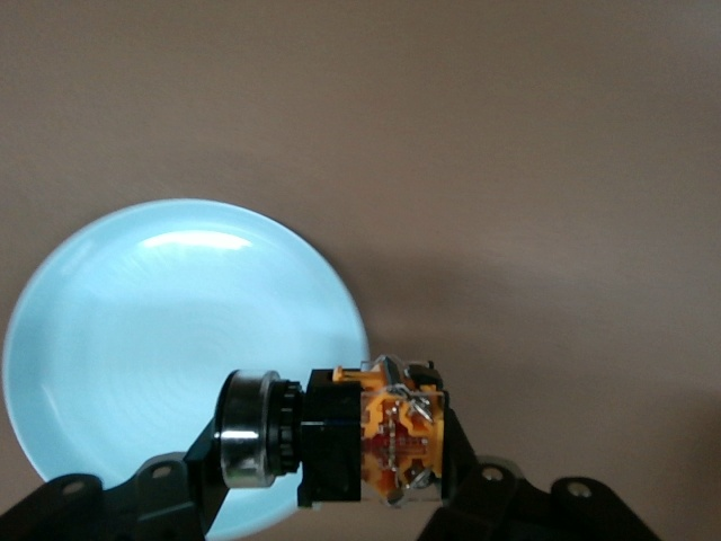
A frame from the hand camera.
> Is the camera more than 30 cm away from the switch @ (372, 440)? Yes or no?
No.
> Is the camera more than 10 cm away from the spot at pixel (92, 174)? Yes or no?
Yes.
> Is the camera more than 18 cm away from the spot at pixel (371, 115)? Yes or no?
Yes.
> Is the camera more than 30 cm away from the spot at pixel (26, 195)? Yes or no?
No.
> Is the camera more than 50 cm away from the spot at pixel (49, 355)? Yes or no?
No.
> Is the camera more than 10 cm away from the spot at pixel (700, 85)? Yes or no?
Yes.
